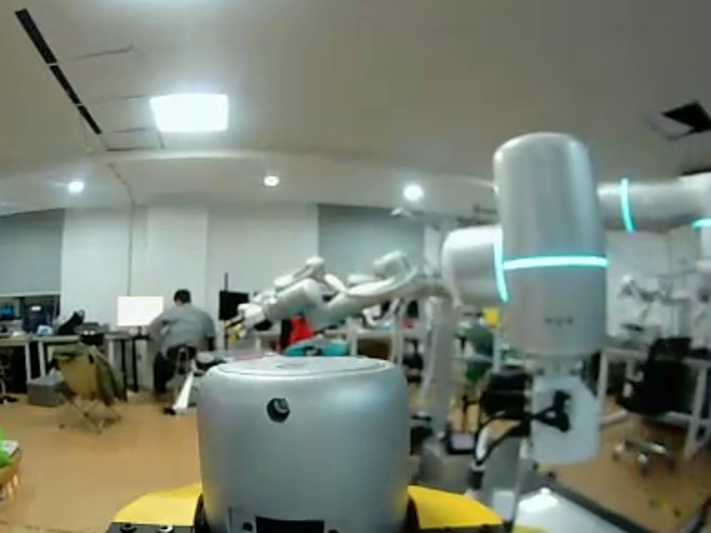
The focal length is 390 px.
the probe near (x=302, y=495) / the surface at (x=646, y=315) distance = 3.80 metres
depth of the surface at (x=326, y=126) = 3.25 metres
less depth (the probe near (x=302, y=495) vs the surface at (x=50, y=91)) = The probe near (x=302, y=495)
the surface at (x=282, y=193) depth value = 4.78 metres
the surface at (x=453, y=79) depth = 2.45 metres
